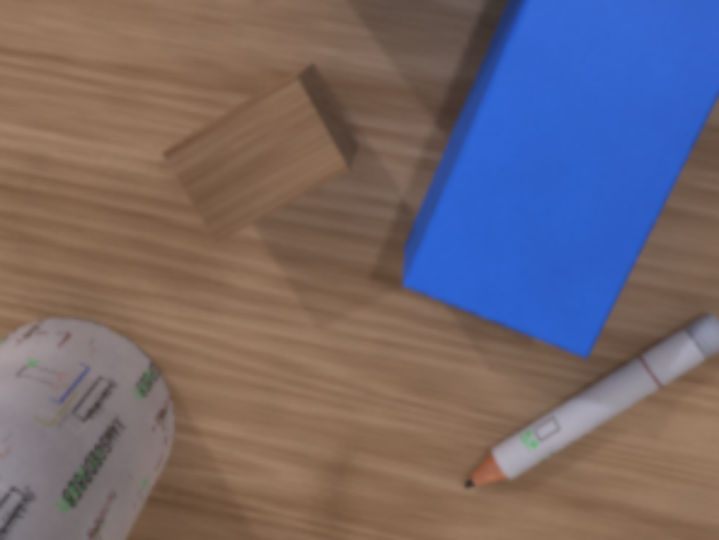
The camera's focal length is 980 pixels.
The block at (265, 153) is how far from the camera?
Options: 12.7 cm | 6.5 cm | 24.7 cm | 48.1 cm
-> 24.7 cm
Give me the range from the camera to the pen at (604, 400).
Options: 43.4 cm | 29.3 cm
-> 29.3 cm
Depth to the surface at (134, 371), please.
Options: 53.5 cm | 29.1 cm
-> 29.1 cm
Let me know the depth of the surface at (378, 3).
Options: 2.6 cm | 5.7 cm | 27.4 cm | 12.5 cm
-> 27.4 cm
